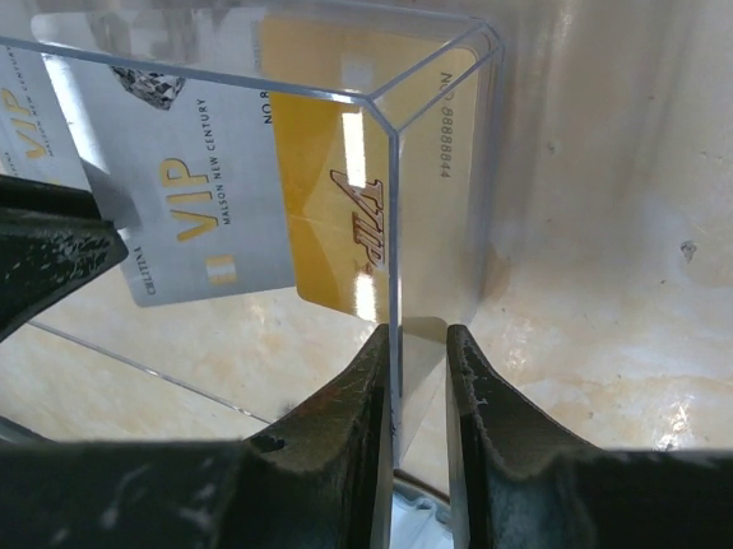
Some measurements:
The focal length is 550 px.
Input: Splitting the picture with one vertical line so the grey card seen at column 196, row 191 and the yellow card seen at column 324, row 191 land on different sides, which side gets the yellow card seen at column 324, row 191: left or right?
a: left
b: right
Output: b
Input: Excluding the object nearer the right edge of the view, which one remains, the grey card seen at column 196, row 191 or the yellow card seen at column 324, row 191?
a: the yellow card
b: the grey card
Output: b
